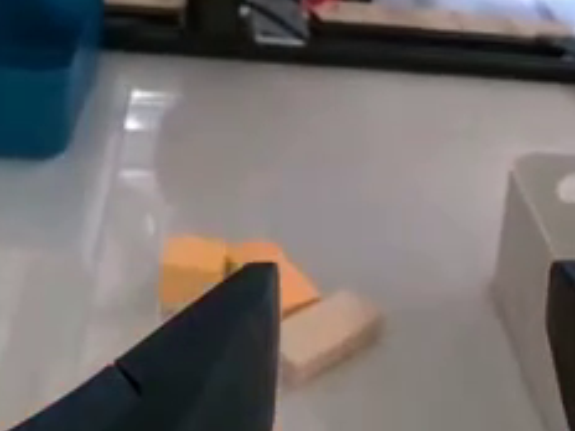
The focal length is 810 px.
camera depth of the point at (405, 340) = 43.9 cm
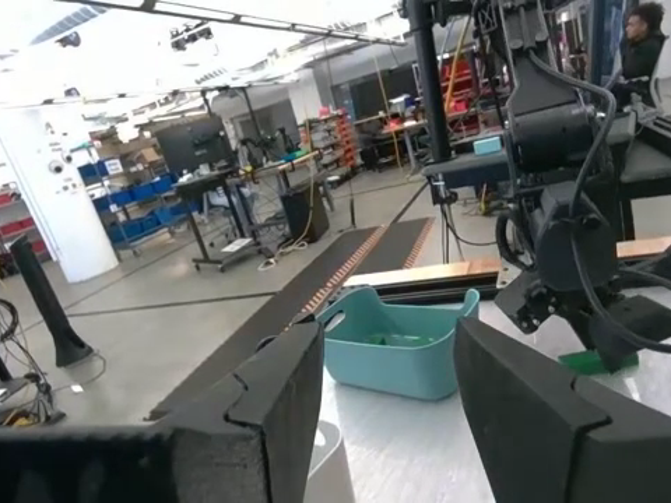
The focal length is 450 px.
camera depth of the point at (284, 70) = 567.5 cm
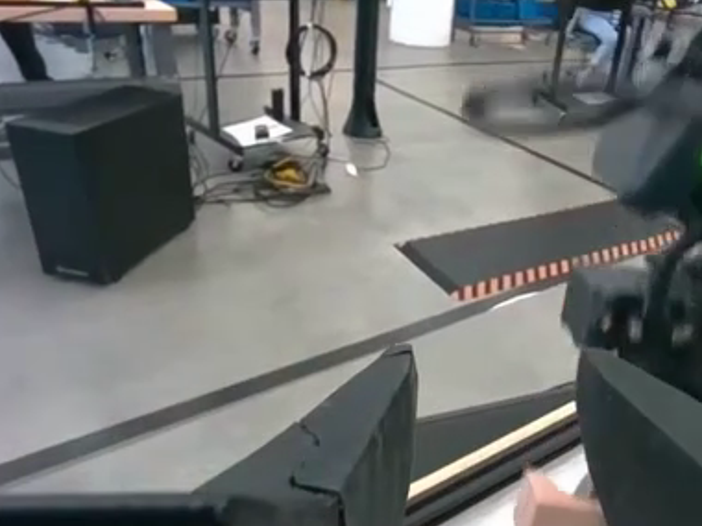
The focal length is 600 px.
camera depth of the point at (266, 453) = 6.9 cm
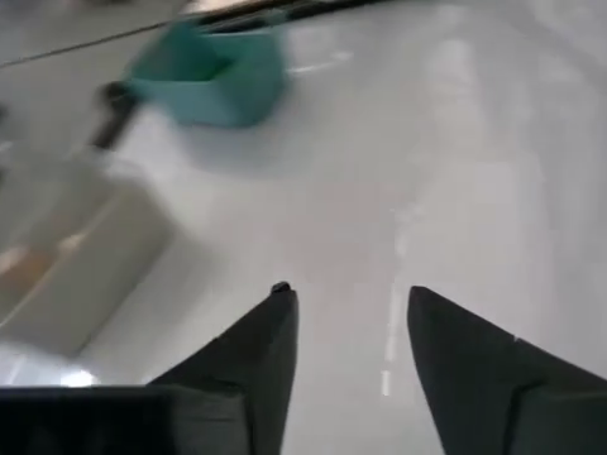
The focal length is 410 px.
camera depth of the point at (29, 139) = 283.4 cm
